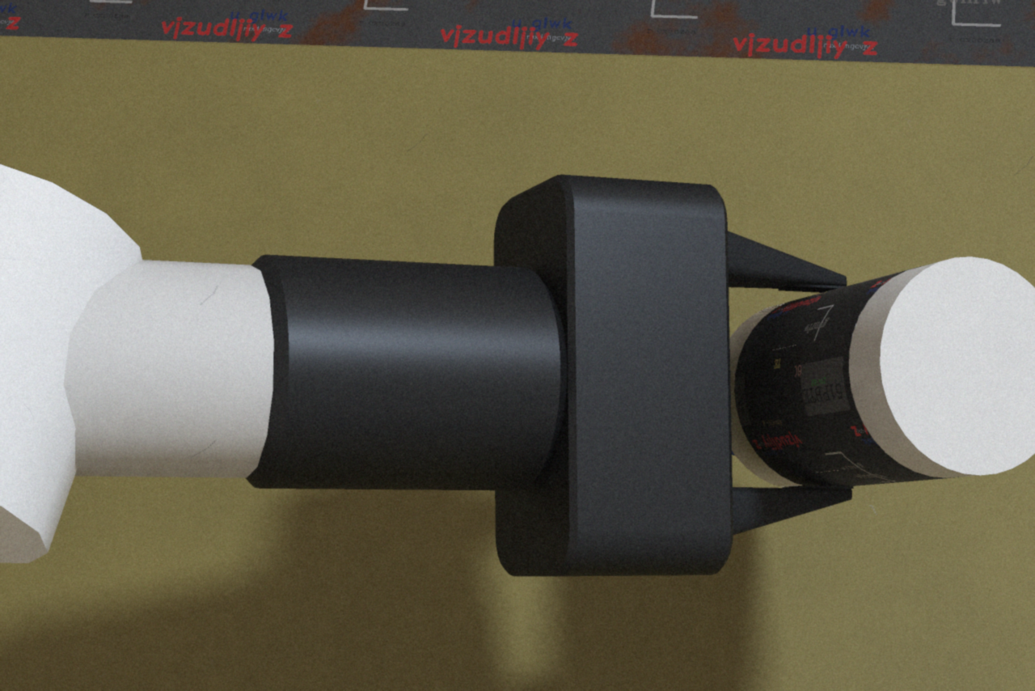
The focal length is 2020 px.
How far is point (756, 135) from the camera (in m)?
0.716
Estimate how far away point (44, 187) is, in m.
0.462
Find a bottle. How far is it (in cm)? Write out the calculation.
Position in the image: (889, 379)
Endpoints: (875, 279), (892, 482)
Span in the image = √((892 - 875)² + (482 - 279)²) = 204 px
Real span ≈ 5.3 cm
Depth = focal length × real span / span in the image = 2020 × 5.3 / 204 = 52.5 cm
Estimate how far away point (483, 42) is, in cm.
166.3
